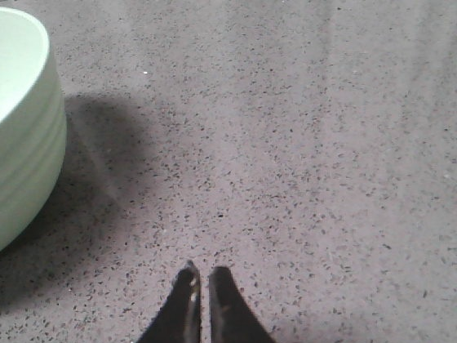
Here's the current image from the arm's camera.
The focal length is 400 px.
I need to center on the bowl seen at column 11, row 167. Shift left or right?
1: right
2: left
=> 2
How far ahead of the fingertips is the bowl seen at column 11, row 167, measured along the gripper's pointing direction?
1: 4.1 cm
2: 7.6 cm
=> 2
